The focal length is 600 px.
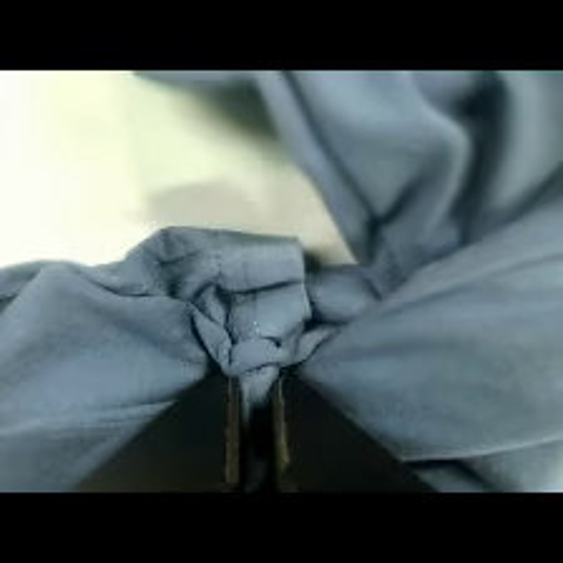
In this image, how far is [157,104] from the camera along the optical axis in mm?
148

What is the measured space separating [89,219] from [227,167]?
3.8 cm

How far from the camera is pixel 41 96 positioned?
140 mm

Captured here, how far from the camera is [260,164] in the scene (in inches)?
6.18

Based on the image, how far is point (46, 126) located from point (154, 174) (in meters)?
0.03

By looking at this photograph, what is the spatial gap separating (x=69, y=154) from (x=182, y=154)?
0.090ft

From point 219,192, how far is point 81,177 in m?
0.04

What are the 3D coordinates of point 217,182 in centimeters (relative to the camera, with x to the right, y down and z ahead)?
(-1.2, -2.8, 15.6)

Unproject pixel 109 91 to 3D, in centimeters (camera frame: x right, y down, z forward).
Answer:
(-3.6, -4.8, 14.4)

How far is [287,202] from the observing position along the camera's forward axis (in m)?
0.16

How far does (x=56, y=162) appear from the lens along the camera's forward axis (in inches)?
5.74

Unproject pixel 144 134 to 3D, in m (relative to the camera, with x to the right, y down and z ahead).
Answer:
(-0.029, -0.039, 0.148)

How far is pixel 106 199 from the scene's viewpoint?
15.2cm

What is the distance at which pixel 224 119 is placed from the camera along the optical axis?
15.2 centimetres

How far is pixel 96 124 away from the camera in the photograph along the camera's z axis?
14.5cm

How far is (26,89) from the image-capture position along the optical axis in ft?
0.46

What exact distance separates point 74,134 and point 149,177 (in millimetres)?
20

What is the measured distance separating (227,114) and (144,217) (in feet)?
0.11
